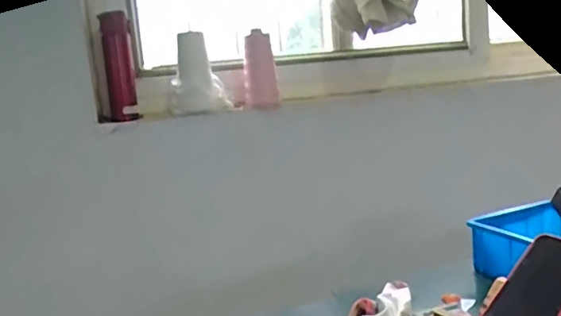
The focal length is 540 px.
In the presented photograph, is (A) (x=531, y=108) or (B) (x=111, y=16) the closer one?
(B) (x=111, y=16)

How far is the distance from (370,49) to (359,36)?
0.136 feet

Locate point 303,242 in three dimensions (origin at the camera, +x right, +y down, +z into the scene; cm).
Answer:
(7.0, 25.4, 162.1)

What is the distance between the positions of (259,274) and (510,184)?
78.8 cm

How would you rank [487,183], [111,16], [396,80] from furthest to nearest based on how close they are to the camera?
1. [487,183]
2. [396,80]
3. [111,16]

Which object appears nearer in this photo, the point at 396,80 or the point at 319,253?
the point at 396,80

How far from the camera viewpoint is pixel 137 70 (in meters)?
1.266

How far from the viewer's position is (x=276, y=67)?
1227 mm

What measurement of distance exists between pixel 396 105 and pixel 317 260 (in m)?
0.517

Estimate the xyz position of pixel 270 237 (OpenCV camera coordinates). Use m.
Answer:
(-0.030, 0.238, 1.610)

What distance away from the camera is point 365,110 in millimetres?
1436

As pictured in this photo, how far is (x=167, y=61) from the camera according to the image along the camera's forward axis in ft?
4.595

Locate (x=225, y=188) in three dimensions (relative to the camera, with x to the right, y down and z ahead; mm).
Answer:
(-153, 85, 1495)

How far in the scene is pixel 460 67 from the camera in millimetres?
1457

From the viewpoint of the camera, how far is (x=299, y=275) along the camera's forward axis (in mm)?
1611

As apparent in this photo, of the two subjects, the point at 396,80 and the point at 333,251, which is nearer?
the point at 396,80

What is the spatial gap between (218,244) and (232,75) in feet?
1.791

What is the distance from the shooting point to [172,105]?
1245 mm

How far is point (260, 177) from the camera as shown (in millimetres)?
1497

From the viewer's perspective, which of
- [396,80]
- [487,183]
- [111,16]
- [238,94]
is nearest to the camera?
[111,16]

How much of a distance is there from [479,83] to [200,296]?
1.006 meters

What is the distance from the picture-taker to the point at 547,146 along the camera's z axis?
1544 millimetres

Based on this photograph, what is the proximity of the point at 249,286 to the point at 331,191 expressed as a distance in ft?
1.229
